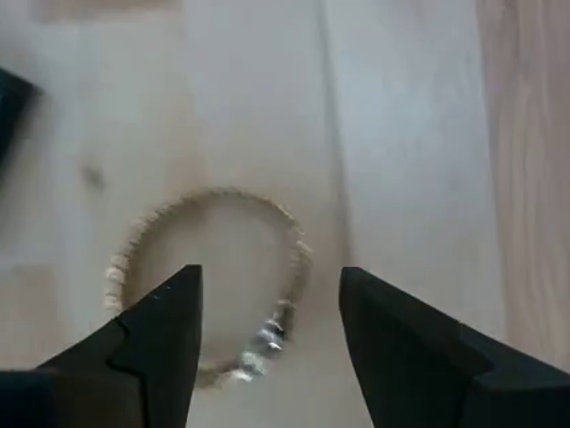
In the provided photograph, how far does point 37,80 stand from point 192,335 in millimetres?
95

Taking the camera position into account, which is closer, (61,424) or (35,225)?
(61,424)

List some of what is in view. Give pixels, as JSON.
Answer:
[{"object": "beaded bracelet", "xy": [259, 352]}]

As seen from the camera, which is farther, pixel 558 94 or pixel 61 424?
pixel 558 94

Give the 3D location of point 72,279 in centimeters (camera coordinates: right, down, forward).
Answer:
(-6.7, 2.1, 13.2)

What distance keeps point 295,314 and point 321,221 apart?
3.0 centimetres

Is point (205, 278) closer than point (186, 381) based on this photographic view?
No

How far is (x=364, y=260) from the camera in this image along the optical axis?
0.137 meters

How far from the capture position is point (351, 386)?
0.140 m

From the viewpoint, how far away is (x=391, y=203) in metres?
0.136

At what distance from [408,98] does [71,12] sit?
10.4cm

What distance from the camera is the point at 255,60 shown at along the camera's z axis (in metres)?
0.130

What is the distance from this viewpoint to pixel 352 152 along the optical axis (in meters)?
0.134

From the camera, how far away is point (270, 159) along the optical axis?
5.21 inches

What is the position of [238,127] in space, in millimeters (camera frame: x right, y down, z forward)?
(-14, -26, 131)

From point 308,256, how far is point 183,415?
0.207 ft

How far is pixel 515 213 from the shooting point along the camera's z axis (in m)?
0.138

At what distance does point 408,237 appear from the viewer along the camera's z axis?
0.449 feet
